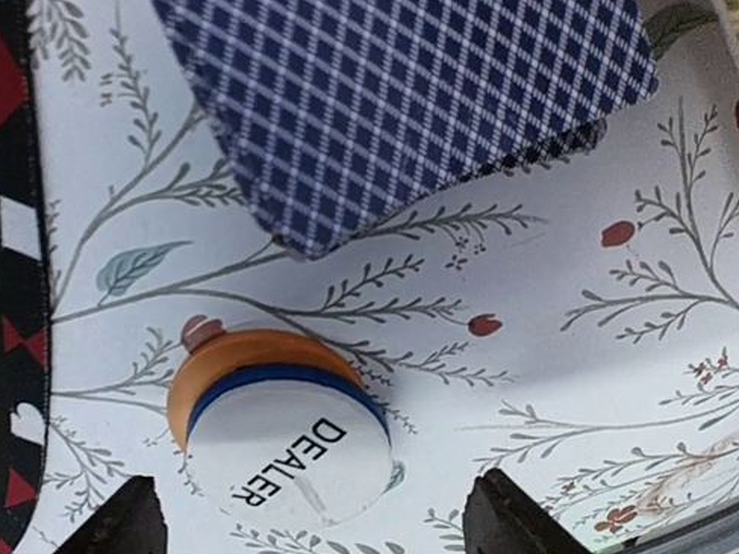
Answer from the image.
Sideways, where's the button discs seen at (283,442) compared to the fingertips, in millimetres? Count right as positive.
-7
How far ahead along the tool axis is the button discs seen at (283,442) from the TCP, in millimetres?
13
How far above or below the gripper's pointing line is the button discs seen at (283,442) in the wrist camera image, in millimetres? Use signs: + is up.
+3
